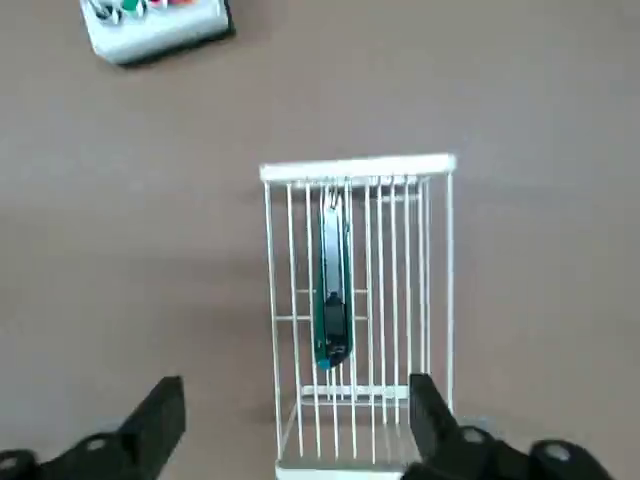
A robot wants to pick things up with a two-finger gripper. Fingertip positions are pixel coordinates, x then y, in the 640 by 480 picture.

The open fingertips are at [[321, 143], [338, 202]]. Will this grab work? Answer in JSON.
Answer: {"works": true}

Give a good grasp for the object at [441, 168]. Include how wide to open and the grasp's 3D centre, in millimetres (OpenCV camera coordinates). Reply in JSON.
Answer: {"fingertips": [[334, 153], [344, 193]], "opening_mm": 40, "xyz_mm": [18, -67, 378]}

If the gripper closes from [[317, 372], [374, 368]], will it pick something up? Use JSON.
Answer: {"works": false, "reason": "slips"}

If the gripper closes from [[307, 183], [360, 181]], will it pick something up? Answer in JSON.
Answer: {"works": false, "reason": "slips"}

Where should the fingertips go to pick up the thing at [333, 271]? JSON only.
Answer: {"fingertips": [[308, 277], [361, 277]]}

